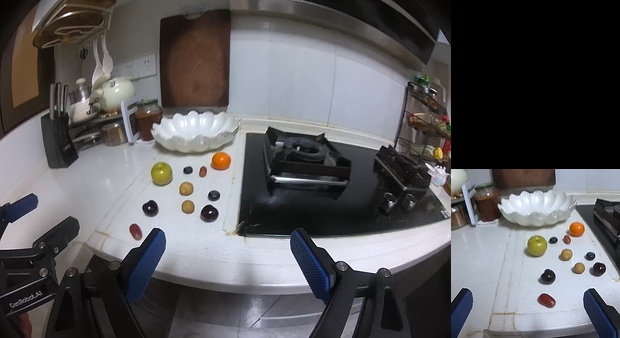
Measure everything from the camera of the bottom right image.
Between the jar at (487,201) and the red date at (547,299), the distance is 42.4 centimeters.
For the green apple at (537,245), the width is 4.8 centimeters.
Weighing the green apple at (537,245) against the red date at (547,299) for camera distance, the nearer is the red date.
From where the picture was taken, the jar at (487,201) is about 53.0 centimeters away.
